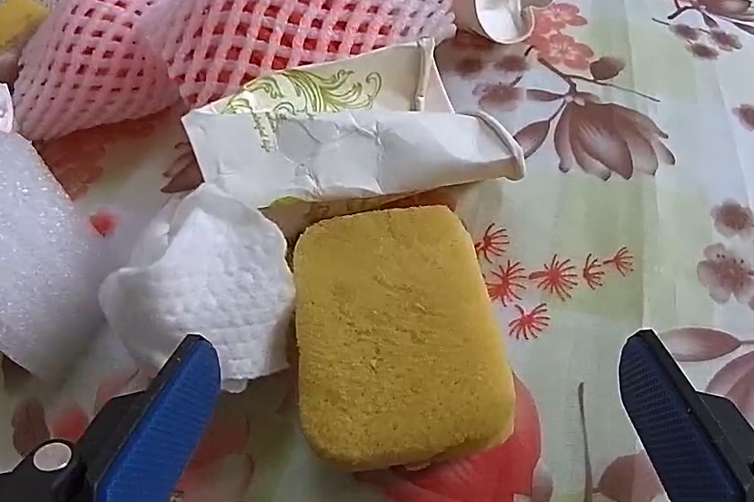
How far should the jaws open to grab the yellow sponge at pixel (404,371)? Answer: 47 millimeters
